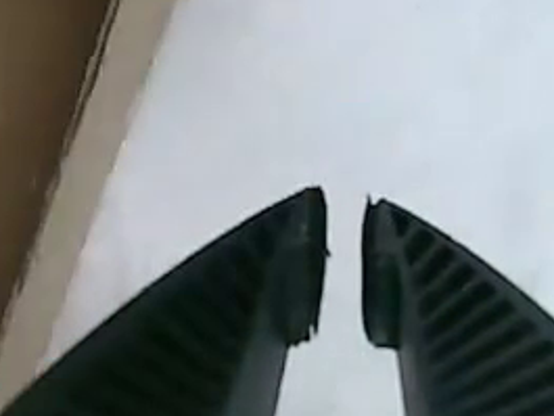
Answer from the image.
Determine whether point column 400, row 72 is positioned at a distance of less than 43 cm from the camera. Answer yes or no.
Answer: Yes.
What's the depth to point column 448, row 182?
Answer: 19.1 cm.
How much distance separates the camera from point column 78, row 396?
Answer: 9.9 cm.
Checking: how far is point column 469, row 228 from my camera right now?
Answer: 19.3 cm.
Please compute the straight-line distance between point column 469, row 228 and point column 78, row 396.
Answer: 11.2 cm.
